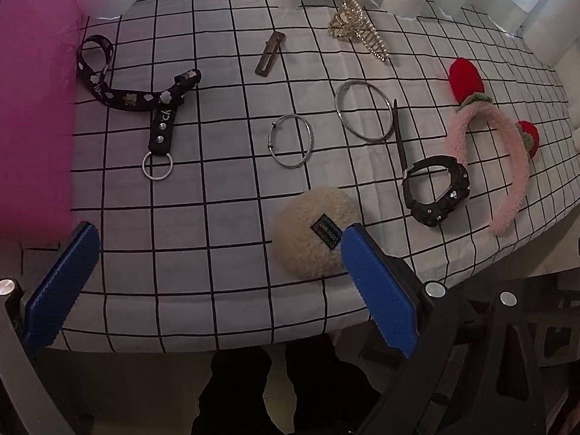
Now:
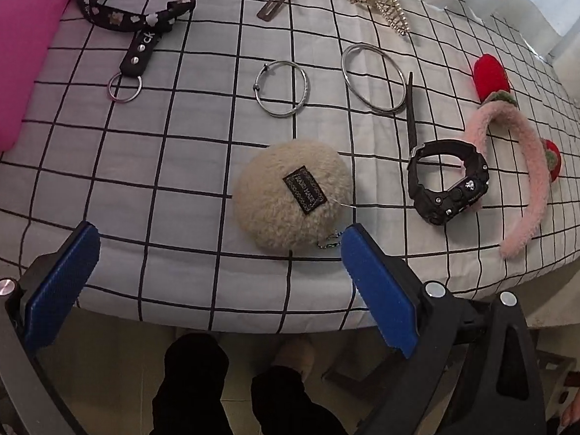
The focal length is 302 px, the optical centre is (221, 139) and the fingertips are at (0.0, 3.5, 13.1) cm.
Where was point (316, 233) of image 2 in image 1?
[341, 260]
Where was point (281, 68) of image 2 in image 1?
[287, 122]
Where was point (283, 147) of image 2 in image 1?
[304, 200]
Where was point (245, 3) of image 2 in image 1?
[242, 61]
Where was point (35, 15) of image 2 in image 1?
[51, 105]
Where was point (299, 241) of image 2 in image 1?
[329, 268]
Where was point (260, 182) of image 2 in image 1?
[293, 231]
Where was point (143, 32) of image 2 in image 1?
[159, 109]
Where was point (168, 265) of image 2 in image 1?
[232, 304]
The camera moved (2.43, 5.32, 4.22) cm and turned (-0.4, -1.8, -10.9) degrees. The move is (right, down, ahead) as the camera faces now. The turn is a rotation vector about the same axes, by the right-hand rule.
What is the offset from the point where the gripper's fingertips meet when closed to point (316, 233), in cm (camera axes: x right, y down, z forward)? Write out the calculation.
In image 1: (341, 260)
Lens distortion: too large to triangulate
Depth ≈ 15.7 cm
Right of the camera ≈ 5.3 cm
Down from the camera ≈ 5.2 cm
Offset = (right, down, depth) - fingertips = (5.3, 5.2, 15.7) - (0.0, 3.5, 13.1) = (5.3, 1.7, 2.6) cm
Is that point where the fingertips would close? no
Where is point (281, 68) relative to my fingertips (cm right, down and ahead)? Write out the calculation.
In image 1: (287, 122)
Lens distortion: small
Corrected for the turn = (287, 122) rotated by (0.4, 1.8, 10.9) degrees = (299, 134)
Shift in y = 134 - 68 = 66 px
Pixels from centre = 134 - 139 = -5 px
Depth = (focal length * move down - pixels from centre * move ahead) / shift = (302 * 5.32 - (-5) * 4.22) / 66 = (1606.64 - (-21.1)) / 66 = 1627.74 / 66 = 24.7 cm
Right of the camera ≈ 5.1 cm
Down from the camera ≈ -6.0 cm
Offset = (right, down, depth) - fingertips = (5.1, -6.0, 24.7) - (0.0, 3.5, 13.1) = (5.1, -9.5, 11.6) cm
Is that point where the fingertips would close? no
